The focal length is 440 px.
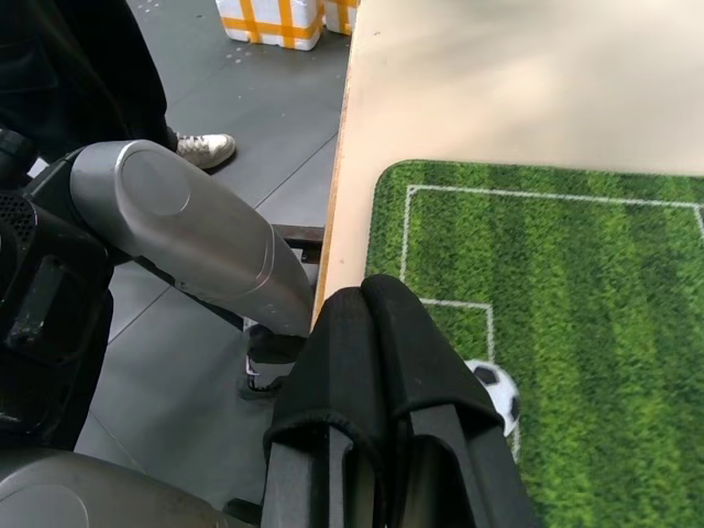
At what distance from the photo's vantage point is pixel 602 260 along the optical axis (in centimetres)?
14.3

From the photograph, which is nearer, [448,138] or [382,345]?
[382,345]

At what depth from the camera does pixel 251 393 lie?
787 mm

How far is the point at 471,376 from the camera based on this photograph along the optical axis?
0.067 metres

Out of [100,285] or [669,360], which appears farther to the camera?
[100,285]

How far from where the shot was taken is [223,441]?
791 millimetres

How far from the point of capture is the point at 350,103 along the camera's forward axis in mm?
194

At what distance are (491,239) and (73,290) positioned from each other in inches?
9.95

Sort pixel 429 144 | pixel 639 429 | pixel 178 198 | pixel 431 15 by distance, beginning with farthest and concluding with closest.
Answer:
pixel 178 198 > pixel 431 15 > pixel 429 144 > pixel 639 429

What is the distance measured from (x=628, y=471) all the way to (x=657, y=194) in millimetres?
96

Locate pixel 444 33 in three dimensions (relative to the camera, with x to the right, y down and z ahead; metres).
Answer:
(0.049, -0.113, 0.211)

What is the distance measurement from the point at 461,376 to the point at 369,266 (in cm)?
8.7

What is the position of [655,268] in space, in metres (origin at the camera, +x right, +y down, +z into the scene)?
(0.101, 0.002, 0.140)

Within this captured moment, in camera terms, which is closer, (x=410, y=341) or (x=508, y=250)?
(x=410, y=341)

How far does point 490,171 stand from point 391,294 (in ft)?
0.338

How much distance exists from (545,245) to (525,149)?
45 millimetres

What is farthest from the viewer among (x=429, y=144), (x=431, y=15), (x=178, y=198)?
(x=178, y=198)

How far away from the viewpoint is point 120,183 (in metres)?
0.313

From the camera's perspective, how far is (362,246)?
0.156 meters

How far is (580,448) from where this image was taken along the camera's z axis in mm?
118

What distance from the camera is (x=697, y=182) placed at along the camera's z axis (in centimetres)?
15.4

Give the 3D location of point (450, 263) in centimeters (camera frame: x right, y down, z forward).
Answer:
(3.6, 0.0, 14.9)

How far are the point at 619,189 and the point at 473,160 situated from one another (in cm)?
5.3
